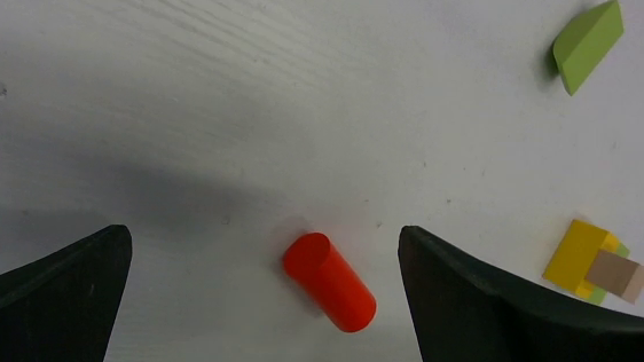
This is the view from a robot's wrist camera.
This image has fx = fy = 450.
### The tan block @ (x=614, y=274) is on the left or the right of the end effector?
right

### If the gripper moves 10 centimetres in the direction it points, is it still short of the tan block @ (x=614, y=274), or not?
no

